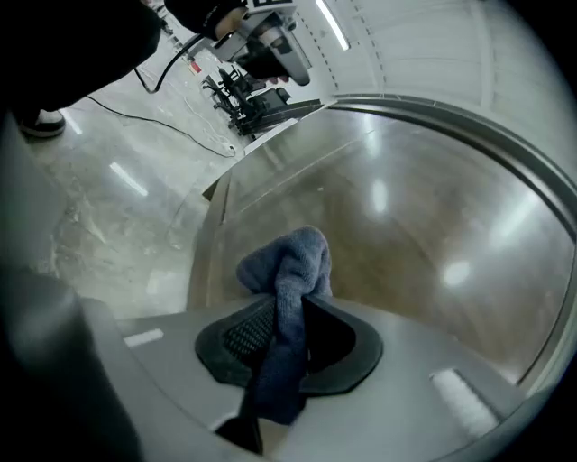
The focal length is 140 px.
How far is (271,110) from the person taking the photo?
1912 mm

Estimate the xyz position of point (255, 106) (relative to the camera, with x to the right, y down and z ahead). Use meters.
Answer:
(-0.568, -1.965, 1.729)

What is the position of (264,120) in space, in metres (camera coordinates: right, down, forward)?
(-0.482, -2.000, 2.110)

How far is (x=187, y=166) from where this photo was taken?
1.770 ft

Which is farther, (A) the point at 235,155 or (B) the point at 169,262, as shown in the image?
(A) the point at 235,155

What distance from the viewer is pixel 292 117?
217.0cm

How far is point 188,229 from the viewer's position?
1.357 ft

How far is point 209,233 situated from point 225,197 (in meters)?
0.123

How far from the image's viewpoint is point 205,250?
272mm

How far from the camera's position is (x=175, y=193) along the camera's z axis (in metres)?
0.421

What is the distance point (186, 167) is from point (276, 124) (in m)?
2.391

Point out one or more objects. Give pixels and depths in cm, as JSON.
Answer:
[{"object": "blue terry cloth", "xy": [294, 256], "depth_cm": 10.2}]

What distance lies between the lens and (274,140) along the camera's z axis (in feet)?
1.449

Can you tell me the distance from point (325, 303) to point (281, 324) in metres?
0.037

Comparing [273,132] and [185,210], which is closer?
[185,210]

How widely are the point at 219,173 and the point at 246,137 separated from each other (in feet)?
7.196

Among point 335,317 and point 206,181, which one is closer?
point 335,317

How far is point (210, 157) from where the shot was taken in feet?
2.596
